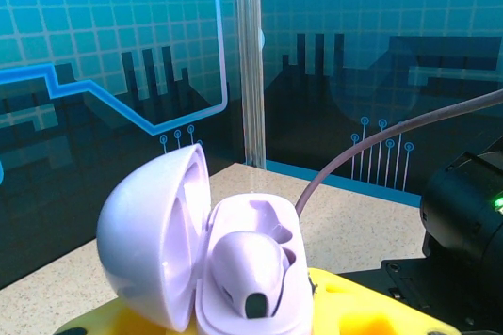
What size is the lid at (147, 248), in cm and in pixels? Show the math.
Actual size ≈ 2.9 cm
Edges: (137, 312), (164, 155)
Size in the image = sqrt((164 - 137)^2 + (312 - 155)^2) = 159 px
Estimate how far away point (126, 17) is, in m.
0.605
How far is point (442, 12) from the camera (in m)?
0.601
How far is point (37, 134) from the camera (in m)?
0.526
